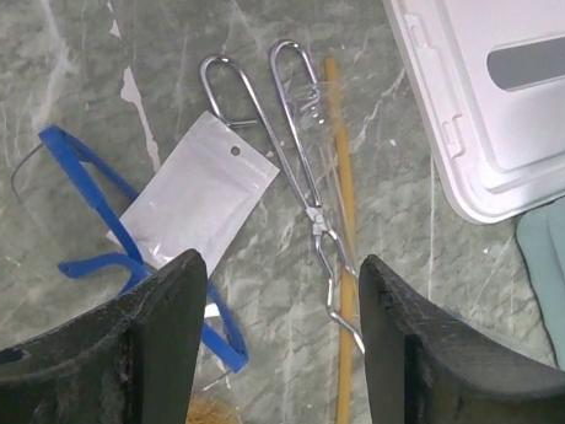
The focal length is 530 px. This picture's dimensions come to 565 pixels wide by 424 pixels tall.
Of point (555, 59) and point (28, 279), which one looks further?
point (555, 59)

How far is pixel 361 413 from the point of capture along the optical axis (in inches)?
13.30

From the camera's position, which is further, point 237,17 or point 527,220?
point 527,220

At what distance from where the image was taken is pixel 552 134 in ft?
1.33

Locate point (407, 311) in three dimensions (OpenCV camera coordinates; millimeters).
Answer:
(23, 19, 99)

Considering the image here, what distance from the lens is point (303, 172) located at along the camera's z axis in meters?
0.34

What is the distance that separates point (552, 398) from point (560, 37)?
0.47 m

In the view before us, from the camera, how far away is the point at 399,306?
102mm

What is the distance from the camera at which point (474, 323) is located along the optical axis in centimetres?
37.6

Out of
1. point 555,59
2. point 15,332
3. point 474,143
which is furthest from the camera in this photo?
point 555,59

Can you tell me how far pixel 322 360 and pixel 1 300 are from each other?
0.18 m

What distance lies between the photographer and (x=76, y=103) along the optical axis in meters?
0.30

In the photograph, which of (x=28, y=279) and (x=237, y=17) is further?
(x=237, y=17)

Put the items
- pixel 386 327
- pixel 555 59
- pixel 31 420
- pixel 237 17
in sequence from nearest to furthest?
pixel 31 420 < pixel 386 327 < pixel 237 17 < pixel 555 59

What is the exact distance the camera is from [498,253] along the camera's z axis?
39.4 centimetres

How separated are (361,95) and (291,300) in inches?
5.89

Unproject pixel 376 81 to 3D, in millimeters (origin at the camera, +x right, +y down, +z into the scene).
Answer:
(67, -93, 373)

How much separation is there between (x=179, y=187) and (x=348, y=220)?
111 millimetres

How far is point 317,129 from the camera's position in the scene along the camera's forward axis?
35.1 centimetres

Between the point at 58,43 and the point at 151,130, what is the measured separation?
70 mm

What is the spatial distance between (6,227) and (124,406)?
23.2cm

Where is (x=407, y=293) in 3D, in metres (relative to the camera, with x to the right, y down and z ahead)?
(0.026, 0.017, 0.111)

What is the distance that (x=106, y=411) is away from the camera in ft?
0.24
